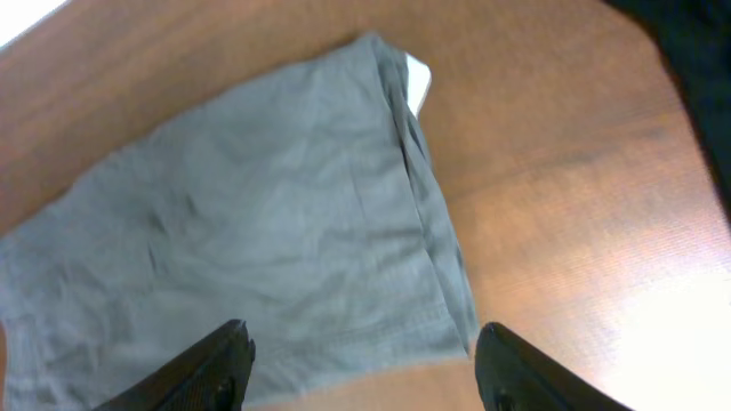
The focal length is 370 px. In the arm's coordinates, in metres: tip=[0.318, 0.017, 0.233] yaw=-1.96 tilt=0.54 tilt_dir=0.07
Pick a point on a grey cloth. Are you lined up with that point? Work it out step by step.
Grey cloth: at (263, 217)
Where the gripper would land: (433, 260)
Gap right in the image ≈ -0.158 m
Gap up in the image ≈ 0.036 m
Image right, in the arm's axes = (cos(yaw), sin(yaw)) = (cos(-1.96), sin(-1.96)) = (-0.379, -0.925)
Image up, in the arm's axes = (-sin(yaw), cos(yaw)) = (0.925, -0.379)
Move = gap right × image right + gap up × image up = -0.158 × (-0.379, -0.925) + 0.036 × (0.925, -0.379) = (0.093, 0.133) m
Target = tip + move = (0.318, 0.017) + (0.093, 0.133) = (0.411, 0.150) m
Distance to move = √(0.093² + 0.133²) = 0.162 m
Lined up (within 0.02 m)? 0.162 ≥ 0.02, so no
